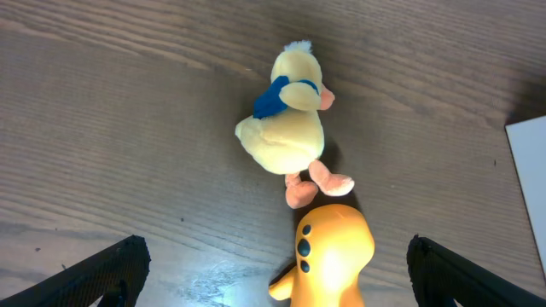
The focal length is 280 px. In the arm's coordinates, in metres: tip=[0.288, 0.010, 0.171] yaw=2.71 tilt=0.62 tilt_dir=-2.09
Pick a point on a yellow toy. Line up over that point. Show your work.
Yellow toy: pixel (279, 135)
Where the gripper would land: (262, 216)
Offset right in the picture ≈ 0.012 m
Offset up in the picture ≈ 0.068 m
Picture right, in the arm's axes = (cos(yaw), sin(yaw)) = (cos(2.71), sin(2.71)) = (-0.908, 0.418)
Picture up, in the arm's axes = (-sin(yaw), cos(yaw)) = (-0.418, -0.908)
Move = offset right × picture right + offset up × picture up = 0.012 × (-0.908, 0.418) + 0.068 × (-0.418, -0.908) = (-0.039, -0.057) m
New position = tip + move = (0.288, 0.010) + (-0.039, -0.057) = (0.249, -0.047) m
Length of the move = √((-0.039)² + (-0.057)²) = 0.069 m
Already lined up (within 0.02 m)? 0.069 ≥ 0.02, so no
